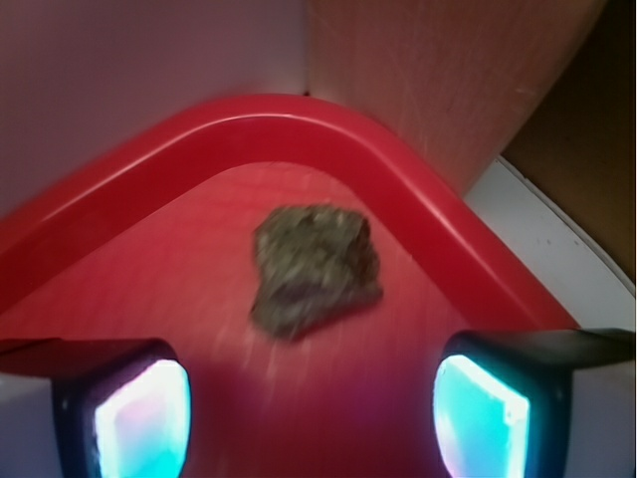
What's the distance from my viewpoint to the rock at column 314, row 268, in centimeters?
9.0
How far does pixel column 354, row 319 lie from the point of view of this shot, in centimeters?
10.4
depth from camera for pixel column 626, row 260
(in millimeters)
105
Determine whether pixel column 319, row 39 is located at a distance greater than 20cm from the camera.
no
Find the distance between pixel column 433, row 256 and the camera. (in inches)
4.1
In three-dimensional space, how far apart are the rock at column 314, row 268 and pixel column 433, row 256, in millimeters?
41
